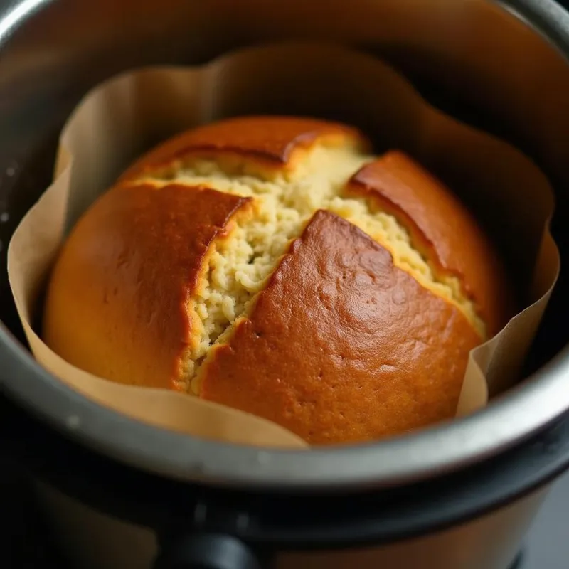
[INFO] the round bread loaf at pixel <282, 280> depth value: 42.7 cm
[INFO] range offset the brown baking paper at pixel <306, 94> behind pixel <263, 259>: 12.4 cm
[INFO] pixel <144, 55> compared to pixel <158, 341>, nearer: pixel <158, 341>
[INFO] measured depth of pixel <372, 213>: 46.3 cm
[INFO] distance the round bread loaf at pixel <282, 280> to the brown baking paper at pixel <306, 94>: 16.6 cm
